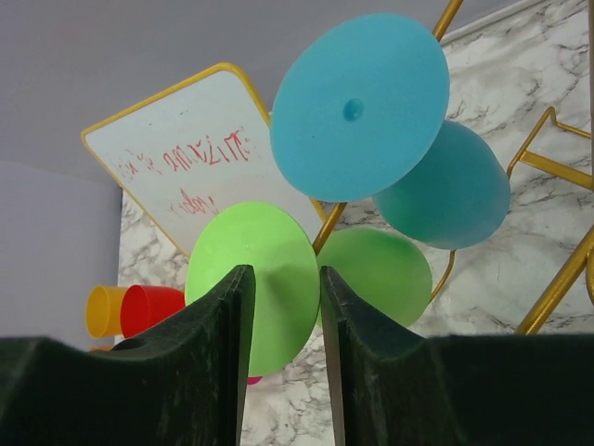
How do the spot at (232, 124) and the spot at (122, 151) compare, which is closer to the camera? -> the spot at (232, 124)
What's the distance from my viewpoint to the spot at (347, 39)? -> about 14.3 centimetres
Identify the one closer to the camera: the spot at (203, 403) or the spot at (234, 318). -> the spot at (203, 403)
Where along the depth axis is the spot at (472, 253), counting from the camera? -> about 41.7 centimetres
What distance is the spot at (347, 104) from the camera at? -> about 14.2 centimetres
dist the spot at (347, 104) to the spot at (232, 124)? -> about 28.0 centimetres
